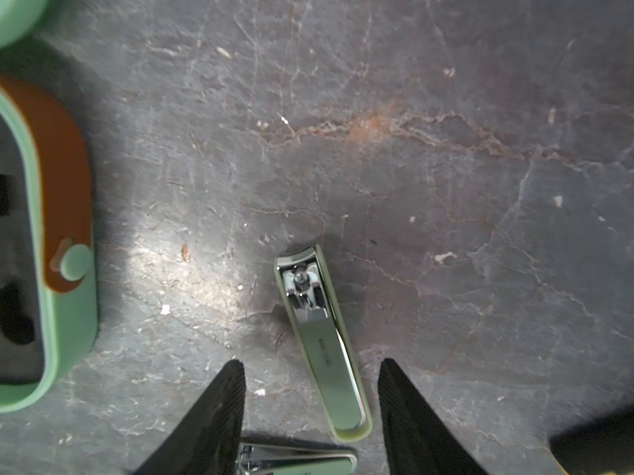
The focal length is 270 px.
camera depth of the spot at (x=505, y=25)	3.6 in
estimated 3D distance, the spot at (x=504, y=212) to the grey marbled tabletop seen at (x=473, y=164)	0.9 in
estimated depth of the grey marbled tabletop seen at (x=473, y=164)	4.0 in
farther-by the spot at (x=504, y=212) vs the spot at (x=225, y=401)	1.0 in
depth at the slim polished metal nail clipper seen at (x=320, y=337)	4.3 in
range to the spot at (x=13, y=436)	4.7 in
